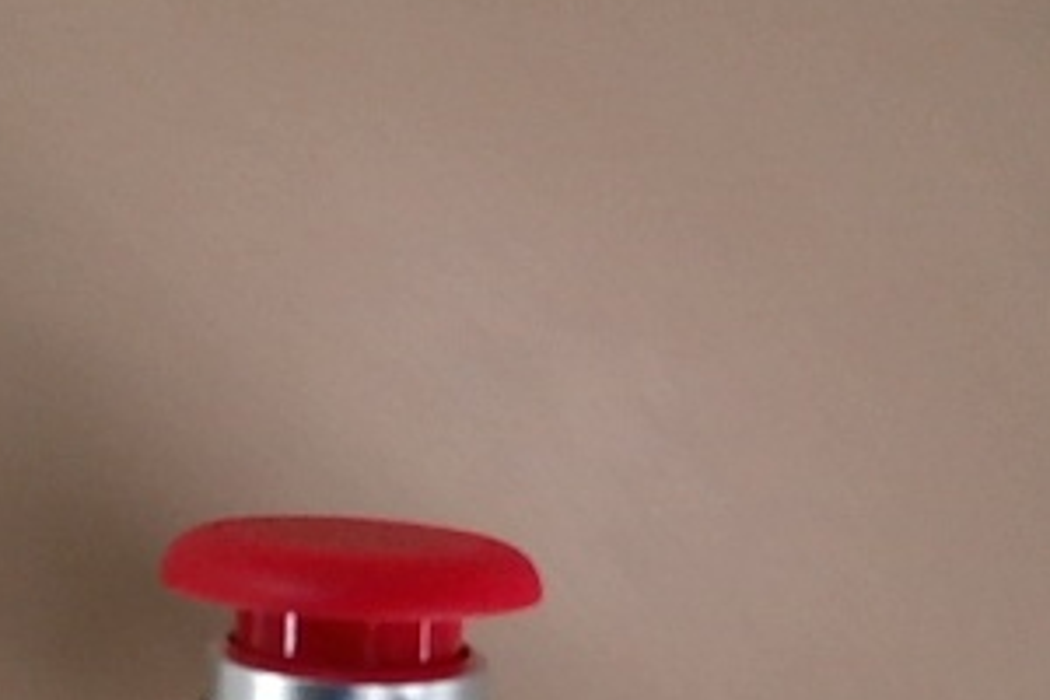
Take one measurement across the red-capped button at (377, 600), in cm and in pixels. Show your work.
True span ≈ 3.4 cm
Edge pixels: (175, 589), (514, 608)
Span in pixels = √((514 - 175)² + (608 - 589)²) = 340 px
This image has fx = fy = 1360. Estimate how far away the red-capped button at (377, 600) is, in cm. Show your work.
Distance = focal length × true span / span in pixels = 1360 × 3.4 / 340 = 13.6 cm
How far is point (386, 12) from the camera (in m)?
0.37
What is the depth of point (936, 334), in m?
0.38
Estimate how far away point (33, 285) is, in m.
0.36
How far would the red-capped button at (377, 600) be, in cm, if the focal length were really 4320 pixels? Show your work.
Distance = focal length × true span / span in pixels = 4320 × 3.4 / 340 = 43.2 cm
